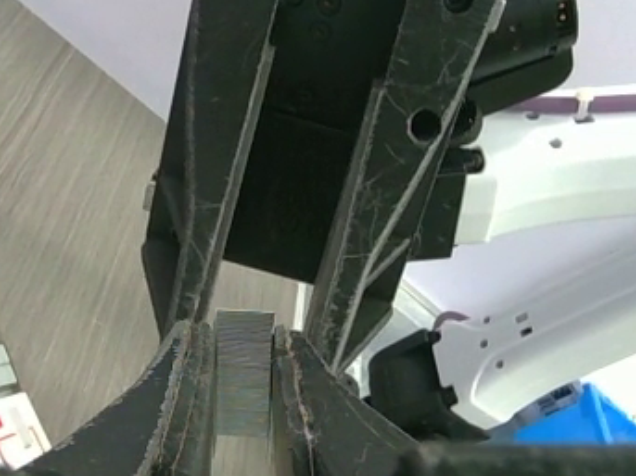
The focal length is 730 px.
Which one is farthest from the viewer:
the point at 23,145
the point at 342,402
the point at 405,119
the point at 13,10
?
the point at 13,10

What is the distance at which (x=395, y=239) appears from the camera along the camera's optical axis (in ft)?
0.665

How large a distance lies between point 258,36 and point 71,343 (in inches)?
13.52

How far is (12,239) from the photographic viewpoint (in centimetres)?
47.1

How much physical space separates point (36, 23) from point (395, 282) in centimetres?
52.2

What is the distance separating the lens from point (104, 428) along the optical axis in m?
0.087

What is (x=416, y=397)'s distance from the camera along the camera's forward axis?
500 millimetres

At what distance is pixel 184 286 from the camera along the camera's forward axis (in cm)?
15.8

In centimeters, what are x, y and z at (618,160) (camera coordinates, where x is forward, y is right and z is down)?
(33.1, 13.1, -3.4)

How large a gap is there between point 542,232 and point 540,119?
50.4 centimetres

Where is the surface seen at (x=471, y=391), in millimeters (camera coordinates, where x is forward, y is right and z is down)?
(479, 99, 100)

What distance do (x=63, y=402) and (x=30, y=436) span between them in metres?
0.044

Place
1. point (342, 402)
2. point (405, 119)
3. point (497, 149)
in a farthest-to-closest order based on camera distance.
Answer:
point (497, 149), point (405, 119), point (342, 402)

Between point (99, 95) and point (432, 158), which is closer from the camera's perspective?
point (432, 158)

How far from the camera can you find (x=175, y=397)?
0.099 meters

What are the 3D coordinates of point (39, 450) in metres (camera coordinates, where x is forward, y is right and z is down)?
(0.393, -0.156, 0.119)

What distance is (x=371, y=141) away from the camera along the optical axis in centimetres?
17.6

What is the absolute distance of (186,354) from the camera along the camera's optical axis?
0.390ft

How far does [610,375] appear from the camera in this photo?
2.758 feet

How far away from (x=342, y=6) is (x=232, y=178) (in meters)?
0.059

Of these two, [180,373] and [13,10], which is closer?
[180,373]

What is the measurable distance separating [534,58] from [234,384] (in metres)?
0.193

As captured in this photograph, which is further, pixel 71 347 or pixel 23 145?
pixel 23 145
